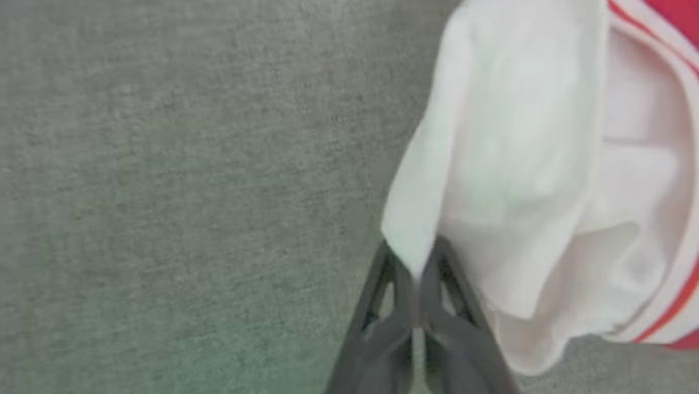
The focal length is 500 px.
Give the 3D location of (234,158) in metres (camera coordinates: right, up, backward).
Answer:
(-0.033, 0.011, -0.152)

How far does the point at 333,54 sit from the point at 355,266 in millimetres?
65

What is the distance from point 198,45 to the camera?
0.521 feet

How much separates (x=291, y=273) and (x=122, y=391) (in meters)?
0.053

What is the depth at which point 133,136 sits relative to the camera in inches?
6.10

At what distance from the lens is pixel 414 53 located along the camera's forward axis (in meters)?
0.155

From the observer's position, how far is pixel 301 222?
0.148 metres

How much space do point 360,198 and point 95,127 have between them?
80 millimetres

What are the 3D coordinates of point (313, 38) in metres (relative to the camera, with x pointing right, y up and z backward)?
(-0.011, 0.049, -0.157)

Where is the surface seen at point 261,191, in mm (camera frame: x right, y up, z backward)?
(-25, 2, -150)

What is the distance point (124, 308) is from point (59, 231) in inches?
1.13

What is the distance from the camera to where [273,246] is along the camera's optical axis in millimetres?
147

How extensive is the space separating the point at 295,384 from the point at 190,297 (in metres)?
0.037

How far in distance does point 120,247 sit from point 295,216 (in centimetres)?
4.9

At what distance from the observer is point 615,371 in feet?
0.452

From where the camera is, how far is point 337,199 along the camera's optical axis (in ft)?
0.487

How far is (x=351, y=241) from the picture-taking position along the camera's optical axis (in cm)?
14.6

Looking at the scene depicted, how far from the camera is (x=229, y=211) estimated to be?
0.150 metres
